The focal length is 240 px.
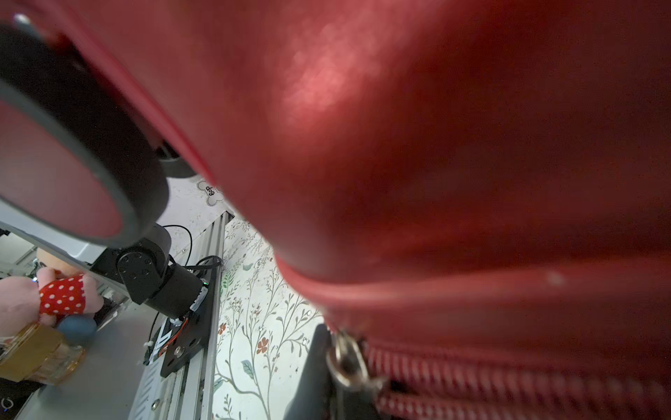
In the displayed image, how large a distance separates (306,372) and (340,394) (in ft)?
0.040

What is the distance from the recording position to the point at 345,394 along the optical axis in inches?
2.44

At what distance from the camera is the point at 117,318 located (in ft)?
1.905

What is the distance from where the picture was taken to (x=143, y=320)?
475 millimetres

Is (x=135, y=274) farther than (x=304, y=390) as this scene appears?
Yes

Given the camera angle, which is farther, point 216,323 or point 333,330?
point 216,323

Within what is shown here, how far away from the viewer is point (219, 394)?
237 mm

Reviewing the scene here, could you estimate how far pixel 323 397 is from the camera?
6.2cm

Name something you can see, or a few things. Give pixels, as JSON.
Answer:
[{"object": "zippers", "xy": [472, 389]}]

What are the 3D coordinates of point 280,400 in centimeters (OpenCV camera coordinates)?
(-4.3, 15.1, 19.5)

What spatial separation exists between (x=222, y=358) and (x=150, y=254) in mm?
155

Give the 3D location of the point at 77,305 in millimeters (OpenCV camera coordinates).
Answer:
(-601, 217, 551)

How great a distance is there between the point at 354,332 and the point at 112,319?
804 mm

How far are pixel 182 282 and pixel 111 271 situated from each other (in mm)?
83

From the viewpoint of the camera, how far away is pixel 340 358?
0.227 ft

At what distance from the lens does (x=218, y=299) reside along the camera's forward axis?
0.363 metres

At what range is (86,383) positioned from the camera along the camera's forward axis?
1.414ft

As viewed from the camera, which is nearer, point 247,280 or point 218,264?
point 247,280
